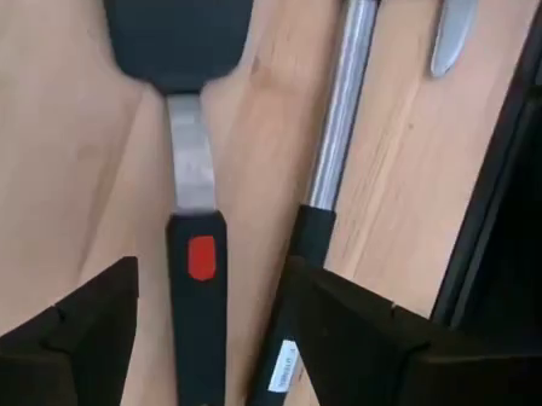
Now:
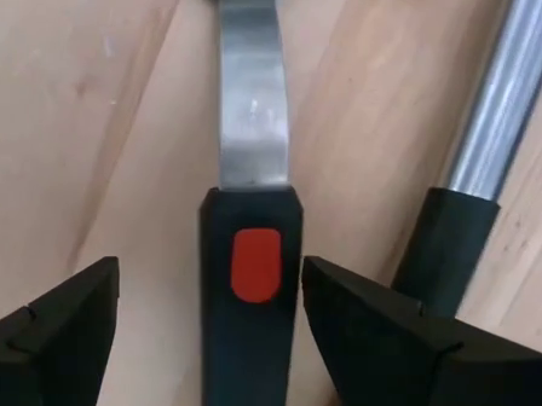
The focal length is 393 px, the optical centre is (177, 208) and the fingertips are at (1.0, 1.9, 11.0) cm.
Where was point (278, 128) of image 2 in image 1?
[208, 175]
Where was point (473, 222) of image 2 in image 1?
[323, 224]
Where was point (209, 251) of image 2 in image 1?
[173, 252]
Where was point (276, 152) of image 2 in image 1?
[208, 192]
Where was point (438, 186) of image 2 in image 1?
[304, 203]
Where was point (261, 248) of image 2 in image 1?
[205, 247]
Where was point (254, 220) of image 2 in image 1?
[199, 231]
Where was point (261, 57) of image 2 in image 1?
[194, 133]
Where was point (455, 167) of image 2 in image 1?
[311, 192]
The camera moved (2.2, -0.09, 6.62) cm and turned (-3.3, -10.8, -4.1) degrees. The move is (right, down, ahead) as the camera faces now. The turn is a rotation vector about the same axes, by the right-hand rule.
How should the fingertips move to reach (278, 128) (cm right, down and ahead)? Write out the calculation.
Match in image 1: (208, 175)
Lens distortion: small
Corrected for the turn = (208, 175) rotated by (3.3, 10.8, 4.1) degrees = (288, 156)
Parallax in y = 156 - 128 = 28 px
Pixels from centre = 156 - 208 = -52 px
Depth = (focal length × move down - pixels from centre × move ahead) / parallax = (393 × (-0.09) - (-52) × 6.62) / 28 = (-35.37 - (-344.24)) / 28 = 308.87 / 28 = 11.0 cm
Right of the camera = (x - centre x) × depth / focal length = (278 - 177) × 11.0 / 393 = 2.8 cm
Down from the camera = (y - centre y) × depth / focal length = (128 - 208) × 11.0 / 393 = -2.2 cm
Offset = (right, down, depth) - fingertips = (2.8, -2.2, 11.0) - (1.0, 1.9, 11.0) = (1.8, -4.1, 0.0) cm
Would closing now pinch that exact spot? no
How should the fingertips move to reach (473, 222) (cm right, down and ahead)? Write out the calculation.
Match in image 1: (323, 224)
Lens distortion: small
Corrected for the turn = (323, 224) rotated by (3.3, 10.8, 4.1) degrees = (414, 216)
Parallax in x = 414 - 473 = -59 px
Pixels from centre = 414 - 177 = 237 px
Depth = (focal length × move right - pixels from centre × move ahead) / parallax = (393 × 2.2 - 237 × 6.62) / (-59) = (864.6 - 1568.94) / (-59) = -704.34 / (-59) = 11.9 cm
Right of the camera = (x - centre x) × depth / focal length = (473 - 177) × 11.9 / 393 = 9.0 cm
Down from the camera = (y - centre y) × depth / focal length = (222 - 208) × 11.9 / 393 = 0.4 cm
Offset = (right, down, depth) - fingertips = (9.0, 0.4, 11.9) - (1.0, 1.9, 11.0) = (8.0, -1.5, 0.9) cm
Would closing now pinch that exact spot? no
